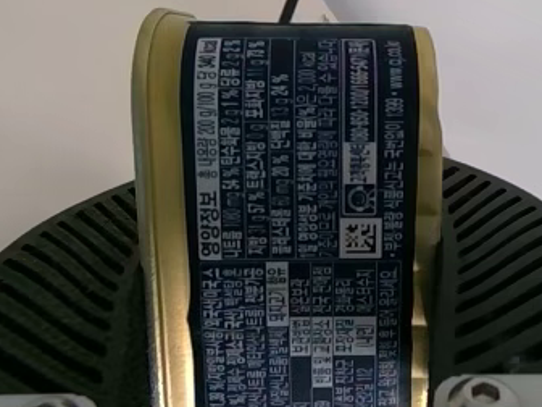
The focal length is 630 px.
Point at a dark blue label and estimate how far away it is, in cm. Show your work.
Position in the image: (299, 120)
Endpoints: (191, 264), (412, 264)
Apparent size = 412 - 191 = 221 px
Physical size ≈ 3.5 cm
Distance from the camera = focal length × physical size / apparent size = 630 × 3.5 / 221 = 10.0 cm
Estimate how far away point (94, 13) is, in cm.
53.5
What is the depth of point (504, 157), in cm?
120.9
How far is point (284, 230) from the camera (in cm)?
10.0
